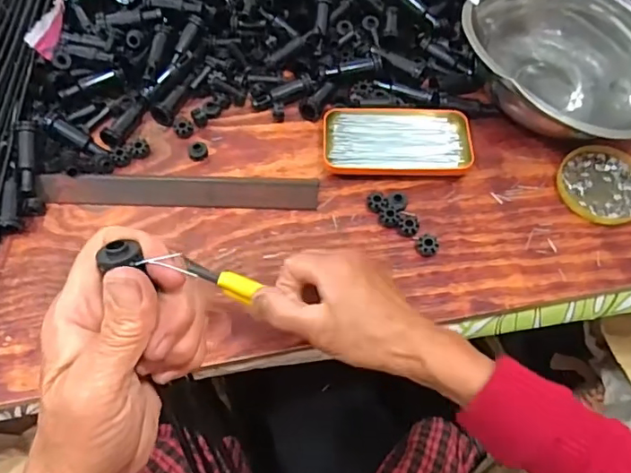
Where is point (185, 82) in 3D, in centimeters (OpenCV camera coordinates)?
(-13.9, -16.3, 56.2)

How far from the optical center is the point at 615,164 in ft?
1.756

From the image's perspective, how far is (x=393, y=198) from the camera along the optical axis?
1.648 feet

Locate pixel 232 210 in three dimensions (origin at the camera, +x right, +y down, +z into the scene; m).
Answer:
(-0.079, -0.024, 0.504)

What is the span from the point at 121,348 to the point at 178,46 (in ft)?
1.414

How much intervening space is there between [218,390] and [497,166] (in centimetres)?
84.2

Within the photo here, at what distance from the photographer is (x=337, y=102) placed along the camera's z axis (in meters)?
0.564

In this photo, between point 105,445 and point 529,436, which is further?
point 529,436

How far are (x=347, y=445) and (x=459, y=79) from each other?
0.439 m

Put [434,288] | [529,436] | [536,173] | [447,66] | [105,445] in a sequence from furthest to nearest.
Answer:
1. [447,66]
2. [536,173]
3. [434,288]
4. [529,436]
5. [105,445]

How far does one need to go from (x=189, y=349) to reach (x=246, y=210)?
0.845 feet

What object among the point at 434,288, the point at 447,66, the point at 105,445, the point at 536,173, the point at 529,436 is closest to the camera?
the point at 105,445

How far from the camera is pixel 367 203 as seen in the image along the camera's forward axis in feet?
1.647

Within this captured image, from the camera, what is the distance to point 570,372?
0.917m

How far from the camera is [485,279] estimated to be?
1.564ft

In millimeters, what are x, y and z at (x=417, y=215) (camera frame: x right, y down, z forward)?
(96, -20, 501)

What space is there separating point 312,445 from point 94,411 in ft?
1.443

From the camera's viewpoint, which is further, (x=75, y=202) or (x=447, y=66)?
(x=447, y=66)

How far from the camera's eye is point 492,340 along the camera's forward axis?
0.957 meters

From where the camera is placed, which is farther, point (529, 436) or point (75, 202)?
point (75, 202)

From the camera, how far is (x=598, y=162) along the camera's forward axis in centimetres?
53.7

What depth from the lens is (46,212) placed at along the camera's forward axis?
0.498 m

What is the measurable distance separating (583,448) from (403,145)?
1.087 feet
